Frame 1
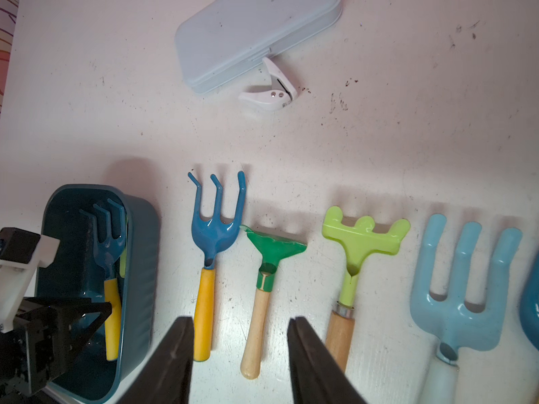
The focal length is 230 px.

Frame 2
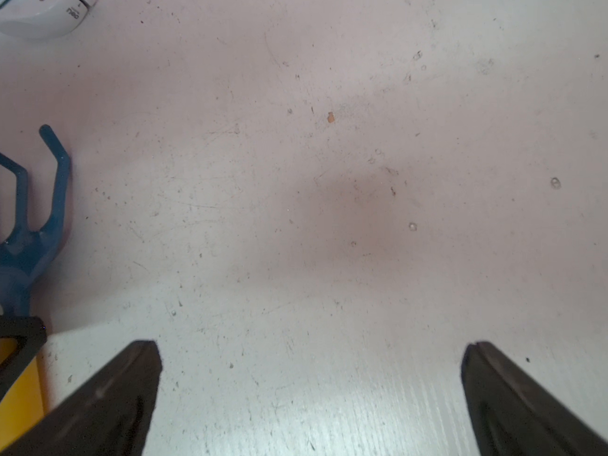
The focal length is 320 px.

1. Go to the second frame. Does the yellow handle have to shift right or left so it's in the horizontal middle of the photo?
right
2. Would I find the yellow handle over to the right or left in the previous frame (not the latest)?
left
